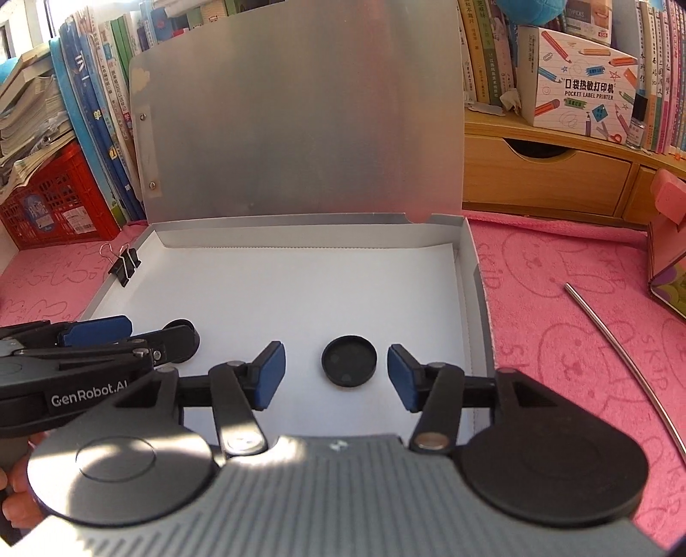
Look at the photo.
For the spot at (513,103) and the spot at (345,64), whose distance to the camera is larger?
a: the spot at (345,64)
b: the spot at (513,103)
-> b: the spot at (513,103)
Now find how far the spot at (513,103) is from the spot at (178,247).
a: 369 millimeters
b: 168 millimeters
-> a: 369 millimeters
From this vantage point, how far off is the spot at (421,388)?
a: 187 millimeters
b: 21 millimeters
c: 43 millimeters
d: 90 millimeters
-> d: 90 millimeters
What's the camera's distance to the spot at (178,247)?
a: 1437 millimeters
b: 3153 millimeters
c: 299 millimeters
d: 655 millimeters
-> c: 299 millimeters
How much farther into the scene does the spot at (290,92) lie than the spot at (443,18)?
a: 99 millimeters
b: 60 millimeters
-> b: 60 millimeters
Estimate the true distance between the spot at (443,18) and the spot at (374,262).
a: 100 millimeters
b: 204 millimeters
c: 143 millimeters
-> b: 204 millimeters
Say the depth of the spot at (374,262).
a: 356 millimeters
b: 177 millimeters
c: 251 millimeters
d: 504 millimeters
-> c: 251 millimeters
